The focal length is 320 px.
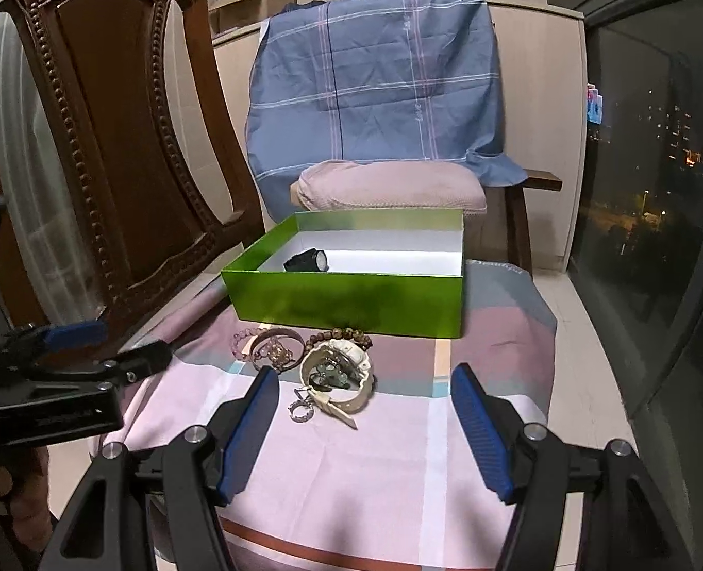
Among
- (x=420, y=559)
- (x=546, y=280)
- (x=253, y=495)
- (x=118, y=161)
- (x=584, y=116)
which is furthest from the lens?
(x=546, y=280)

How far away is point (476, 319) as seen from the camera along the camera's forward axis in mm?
322

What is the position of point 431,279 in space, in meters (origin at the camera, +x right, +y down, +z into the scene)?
(0.071, -0.005, 0.279)

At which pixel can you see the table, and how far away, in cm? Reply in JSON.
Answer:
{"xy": [373, 470], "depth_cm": 20.2}

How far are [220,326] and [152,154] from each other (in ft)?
0.797

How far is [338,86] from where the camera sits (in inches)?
39.45

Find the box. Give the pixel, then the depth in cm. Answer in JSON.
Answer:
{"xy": [347, 302], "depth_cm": 32.3}

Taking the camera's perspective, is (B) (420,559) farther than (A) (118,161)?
No

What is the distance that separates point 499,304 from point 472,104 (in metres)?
0.896

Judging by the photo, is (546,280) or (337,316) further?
(546,280)

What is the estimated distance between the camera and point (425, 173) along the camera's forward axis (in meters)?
0.653

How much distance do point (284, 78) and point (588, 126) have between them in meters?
1.177

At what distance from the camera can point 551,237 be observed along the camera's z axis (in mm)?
1114

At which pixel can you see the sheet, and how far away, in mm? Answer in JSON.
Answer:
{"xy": [377, 83], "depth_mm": 972}

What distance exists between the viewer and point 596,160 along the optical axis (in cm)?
87.0

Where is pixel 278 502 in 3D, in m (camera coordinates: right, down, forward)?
(-0.055, 0.154, 0.184)

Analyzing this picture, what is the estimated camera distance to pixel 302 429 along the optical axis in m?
0.242

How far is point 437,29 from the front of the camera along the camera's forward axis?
80.3 cm

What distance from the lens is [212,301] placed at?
0.388 meters

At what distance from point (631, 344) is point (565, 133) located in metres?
0.779
